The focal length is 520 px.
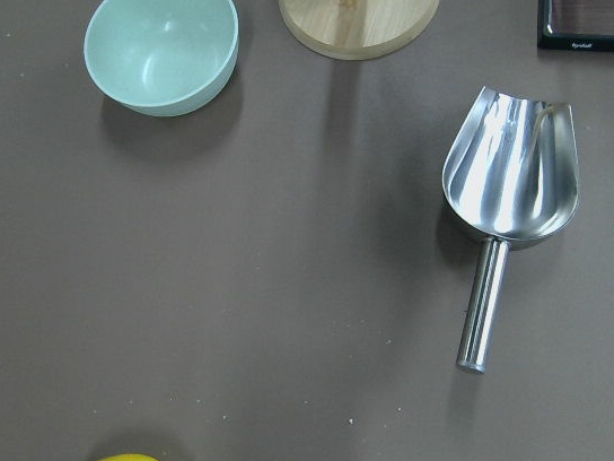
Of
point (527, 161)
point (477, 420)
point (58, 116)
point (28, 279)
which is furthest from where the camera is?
point (58, 116)

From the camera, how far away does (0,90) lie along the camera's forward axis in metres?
0.512

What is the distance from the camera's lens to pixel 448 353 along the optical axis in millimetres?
396

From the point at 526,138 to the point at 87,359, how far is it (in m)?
0.399

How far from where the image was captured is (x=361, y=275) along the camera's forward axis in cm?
42.1

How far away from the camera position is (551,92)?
44.9 cm

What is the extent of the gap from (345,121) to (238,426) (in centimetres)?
26.9

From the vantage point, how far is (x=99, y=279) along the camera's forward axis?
1.456 ft

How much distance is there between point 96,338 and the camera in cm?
42.9

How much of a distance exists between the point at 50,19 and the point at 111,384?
1.219 ft

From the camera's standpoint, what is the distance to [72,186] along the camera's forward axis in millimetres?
472

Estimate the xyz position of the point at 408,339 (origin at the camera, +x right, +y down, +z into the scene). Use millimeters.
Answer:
(78, 84, 402)

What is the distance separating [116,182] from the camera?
0.469 m

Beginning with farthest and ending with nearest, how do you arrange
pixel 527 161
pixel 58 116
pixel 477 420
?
pixel 58 116 → pixel 527 161 → pixel 477 420

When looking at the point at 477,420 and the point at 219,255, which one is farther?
the point at 219,255

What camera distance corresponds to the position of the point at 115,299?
43.7 cm

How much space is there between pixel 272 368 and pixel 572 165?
274 mm

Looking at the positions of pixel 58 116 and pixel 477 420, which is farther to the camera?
pixel 58 116

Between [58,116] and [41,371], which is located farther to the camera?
[58,116]

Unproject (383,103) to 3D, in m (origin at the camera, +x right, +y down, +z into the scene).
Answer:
(0.067, -0.111, 0.463)

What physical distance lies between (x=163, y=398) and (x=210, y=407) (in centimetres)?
4.0

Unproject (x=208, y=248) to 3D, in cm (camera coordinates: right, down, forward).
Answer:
(-8.4, 1.5, 44.2)

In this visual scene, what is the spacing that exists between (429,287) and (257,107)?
0.220m
